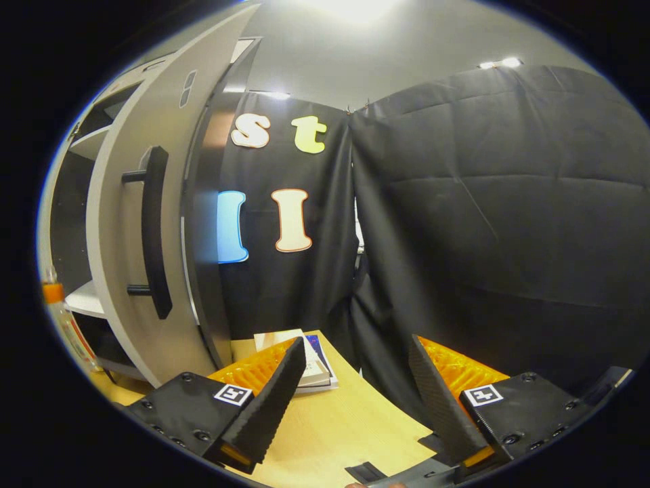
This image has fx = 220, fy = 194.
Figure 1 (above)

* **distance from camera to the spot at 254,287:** 86.3 cm
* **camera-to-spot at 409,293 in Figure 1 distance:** 69.5 cm
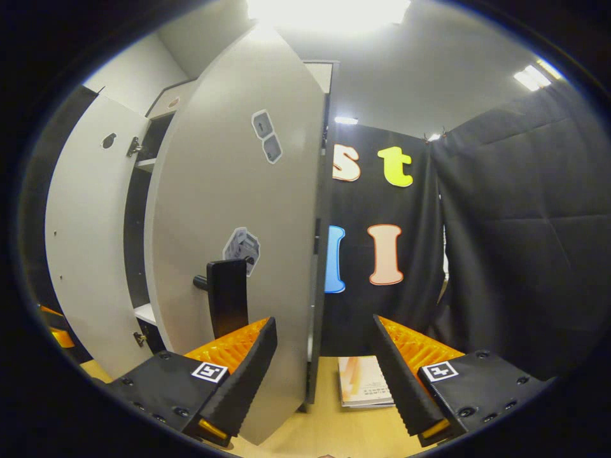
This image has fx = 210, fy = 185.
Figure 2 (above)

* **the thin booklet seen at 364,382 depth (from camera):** 41.8 cm
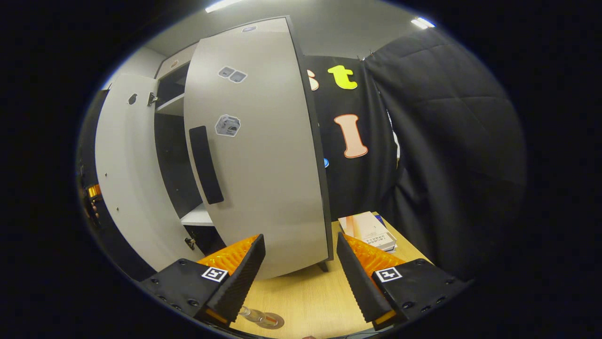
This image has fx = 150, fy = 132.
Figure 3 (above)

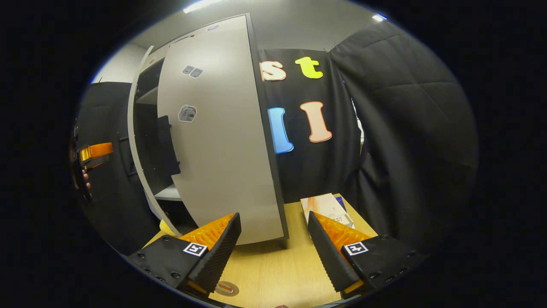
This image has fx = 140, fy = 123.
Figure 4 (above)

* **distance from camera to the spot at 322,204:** 58.1 cm
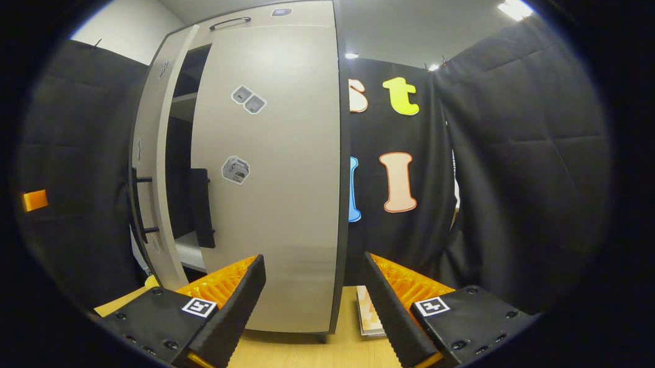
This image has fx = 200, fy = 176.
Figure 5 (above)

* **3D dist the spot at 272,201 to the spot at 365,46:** 137.2 cm
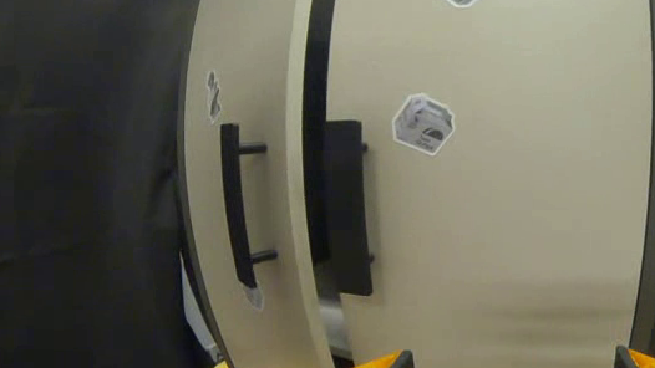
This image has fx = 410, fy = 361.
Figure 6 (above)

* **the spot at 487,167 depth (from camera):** 25.5 cm
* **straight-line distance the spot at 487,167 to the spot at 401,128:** 7.0 cm
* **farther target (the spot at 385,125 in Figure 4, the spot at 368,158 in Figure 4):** The spot at 368,158 in Figure 4
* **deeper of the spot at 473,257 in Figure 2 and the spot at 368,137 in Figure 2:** The spot at 368,137 in Figure 2
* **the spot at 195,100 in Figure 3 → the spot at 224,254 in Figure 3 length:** 28.1 cm
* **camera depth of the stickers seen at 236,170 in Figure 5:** 28.0 cm
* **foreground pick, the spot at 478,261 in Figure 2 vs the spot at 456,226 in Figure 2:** The spot at 478,261 in Figure 2
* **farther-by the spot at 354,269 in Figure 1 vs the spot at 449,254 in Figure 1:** 48.4 cm
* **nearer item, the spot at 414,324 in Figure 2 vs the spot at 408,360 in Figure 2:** The spot at 408,360 in Figure 2
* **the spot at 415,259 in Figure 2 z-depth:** 84.8 cm
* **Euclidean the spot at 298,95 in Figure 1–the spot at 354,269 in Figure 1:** 121.9 cm
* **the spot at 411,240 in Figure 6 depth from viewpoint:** 29.2 cm
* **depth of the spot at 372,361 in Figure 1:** 85.1 cm
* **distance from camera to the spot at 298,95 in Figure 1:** 102.2 cm
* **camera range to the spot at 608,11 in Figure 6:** 19.4 cm
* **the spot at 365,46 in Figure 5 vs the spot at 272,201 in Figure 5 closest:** The spot at 272,201 in Figure 5
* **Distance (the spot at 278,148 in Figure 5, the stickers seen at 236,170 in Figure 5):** 7.6 cm
